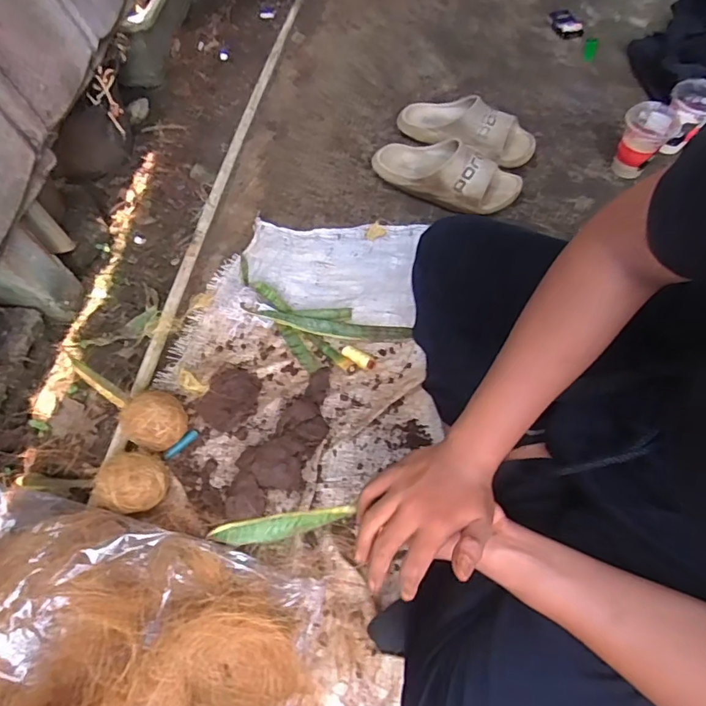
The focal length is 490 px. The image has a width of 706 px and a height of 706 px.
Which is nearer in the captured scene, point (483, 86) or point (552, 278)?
point (552, 278)

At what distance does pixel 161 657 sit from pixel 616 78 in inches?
60.42

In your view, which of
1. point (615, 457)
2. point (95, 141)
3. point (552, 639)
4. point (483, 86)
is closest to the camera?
point (552, 639)

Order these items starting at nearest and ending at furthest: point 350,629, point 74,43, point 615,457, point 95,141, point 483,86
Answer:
point 615,457 → point 350,629 → point 74,43 → point 95,141 → point 483,86

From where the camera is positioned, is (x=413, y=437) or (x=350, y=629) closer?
(x=350, y=629)

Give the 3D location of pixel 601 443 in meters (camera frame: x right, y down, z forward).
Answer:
(0.245, 0.089, 0.480)

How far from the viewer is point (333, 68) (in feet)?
4.003

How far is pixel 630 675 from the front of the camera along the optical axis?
1.240ft

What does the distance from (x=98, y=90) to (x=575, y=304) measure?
925 mm

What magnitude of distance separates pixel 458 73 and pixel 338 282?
2.346 feet

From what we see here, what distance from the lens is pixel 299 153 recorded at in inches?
42.45

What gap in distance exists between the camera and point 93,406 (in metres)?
0.775

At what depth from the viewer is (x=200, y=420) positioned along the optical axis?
29.64 inches

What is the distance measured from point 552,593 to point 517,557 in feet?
0.122

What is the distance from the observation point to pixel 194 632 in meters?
0.519

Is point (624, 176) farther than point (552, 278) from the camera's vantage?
Yes

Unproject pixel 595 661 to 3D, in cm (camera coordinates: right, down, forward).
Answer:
(19.7, 25.0, 39.6)

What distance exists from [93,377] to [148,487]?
0.183 meters

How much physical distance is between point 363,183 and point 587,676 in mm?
885

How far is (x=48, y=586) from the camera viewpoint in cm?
54.9

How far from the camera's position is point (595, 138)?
1087 millimetres

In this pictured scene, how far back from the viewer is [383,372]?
78.2cm

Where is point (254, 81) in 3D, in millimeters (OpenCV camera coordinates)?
(-245, -678, 1219)
